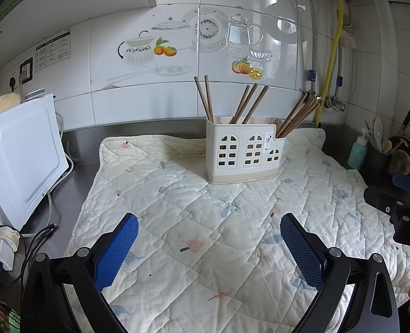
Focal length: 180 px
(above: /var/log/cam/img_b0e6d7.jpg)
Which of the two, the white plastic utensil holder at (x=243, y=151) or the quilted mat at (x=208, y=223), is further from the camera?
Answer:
My answer is the white plastic utensil holder.
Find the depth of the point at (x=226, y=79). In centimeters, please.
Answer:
Depth: 47.4 centimetres.
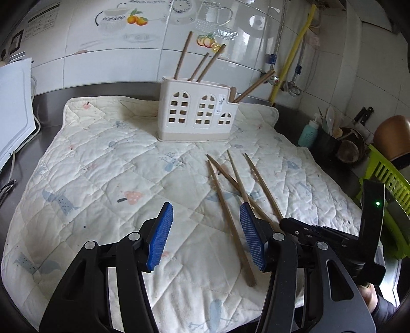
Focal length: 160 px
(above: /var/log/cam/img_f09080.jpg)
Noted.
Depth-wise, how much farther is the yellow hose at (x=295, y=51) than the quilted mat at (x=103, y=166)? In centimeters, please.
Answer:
Around 17.6 centimetres, I think.
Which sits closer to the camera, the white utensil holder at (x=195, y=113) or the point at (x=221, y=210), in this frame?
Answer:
I'd say the point at (x=221, y=210).
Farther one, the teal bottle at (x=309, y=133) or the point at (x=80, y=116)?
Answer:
The teal bottle at (x=309, y=133) is the more distant one.
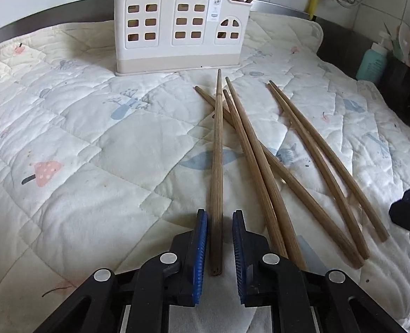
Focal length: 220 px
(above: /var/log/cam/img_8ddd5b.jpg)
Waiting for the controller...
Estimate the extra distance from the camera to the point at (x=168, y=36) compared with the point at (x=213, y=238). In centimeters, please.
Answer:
12.3 centimetres.
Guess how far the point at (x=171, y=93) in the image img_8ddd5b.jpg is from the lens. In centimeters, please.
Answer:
It's roughly 22.9 centimetres from the lens.
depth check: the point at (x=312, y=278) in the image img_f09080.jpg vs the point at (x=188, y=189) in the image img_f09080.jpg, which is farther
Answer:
the point at (x=188, y=189) in the image img_f09080.jpg
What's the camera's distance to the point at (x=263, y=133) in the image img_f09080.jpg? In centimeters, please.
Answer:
Close to 55.0 centimetres.
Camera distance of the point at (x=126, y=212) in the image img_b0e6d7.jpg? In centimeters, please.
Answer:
The point at (x=126, y=212) in the image img_b0e6d7.jpg sits about 31.3 centimetres away.
